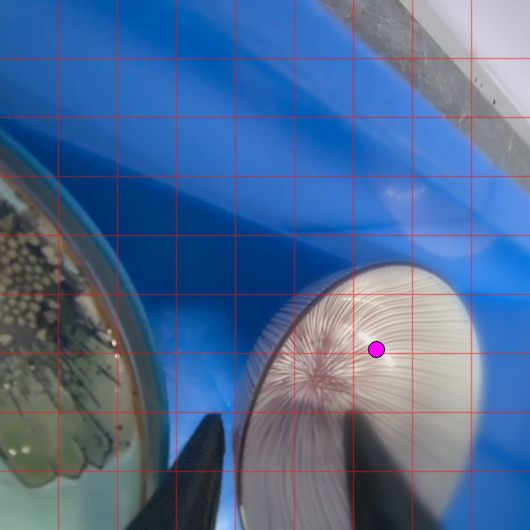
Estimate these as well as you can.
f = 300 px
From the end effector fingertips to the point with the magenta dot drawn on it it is three inches.
